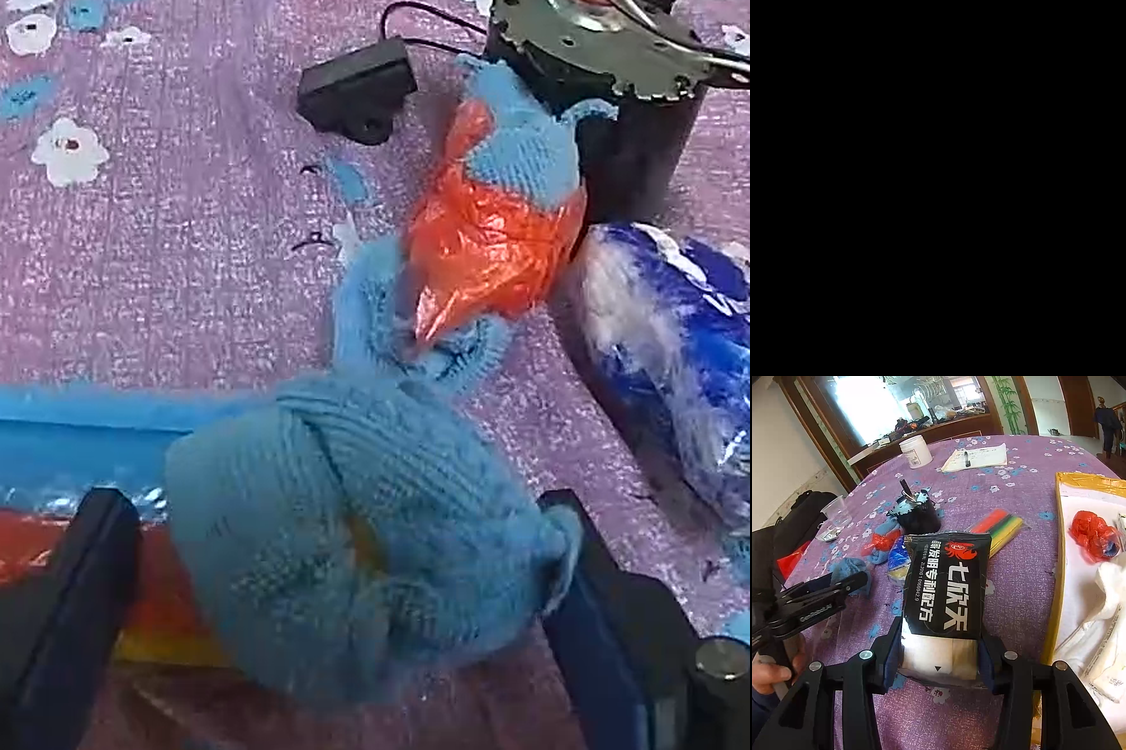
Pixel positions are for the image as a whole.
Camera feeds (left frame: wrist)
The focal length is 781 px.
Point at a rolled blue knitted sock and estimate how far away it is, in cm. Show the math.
Location: (355, 557)
Edge pixels: (195, 595), (515, 469)
Size in the image = √((515 - 195)² + (595 - 469)²) = 344 px
Real size ≈ 4.5 cm
Distance = focal length · real size / size in the image = 781 · 4.5 / 344 = 10.2 cm
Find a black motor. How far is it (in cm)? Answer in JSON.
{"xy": [602, 56], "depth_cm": 16.5}
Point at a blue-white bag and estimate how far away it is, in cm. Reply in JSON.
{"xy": [729, 398], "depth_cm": 12.9}
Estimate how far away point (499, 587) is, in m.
0.092
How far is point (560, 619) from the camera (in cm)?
9.5
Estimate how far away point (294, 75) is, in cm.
23.7
